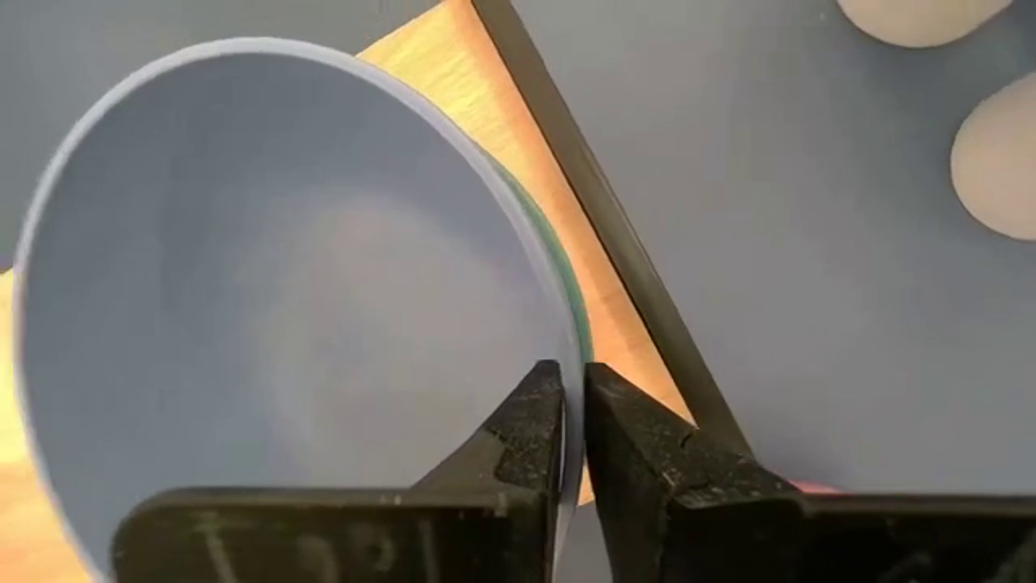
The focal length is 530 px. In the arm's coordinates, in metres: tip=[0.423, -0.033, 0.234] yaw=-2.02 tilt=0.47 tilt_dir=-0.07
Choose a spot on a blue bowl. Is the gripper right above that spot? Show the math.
Blue bowl: pixel (293, 306)
Spot straight below the gripper: (603, 348)
Error right in the picture ~ -0.080 m
Error up in the picture ~ 0.018 m
Picture right, in the arm's axes = (cos(yaw), sin(yaw)) = (cos(-2.02), sin(-2.02)) = (-0.434, -0.901)
Picture up, in the arm's axes = (-sin(yaw), cos(yaw)) = (0.901, -0.434)
Move = error right * picture right + error up * picture up = -0.080 * (-0.434, -0.901) + 0.018 * (0.901, -0.434) = (0.051, 0.064) m
New position = tip + move = (0.423, -0.033) + (0.051, 0.064) = (0.474, 0.031) m
Length of the move = sqrt(0.051**2 + 0.064**2) = 0.082 m
Lined up (within 0.02 m)? 0.082 >= 0.02, so no
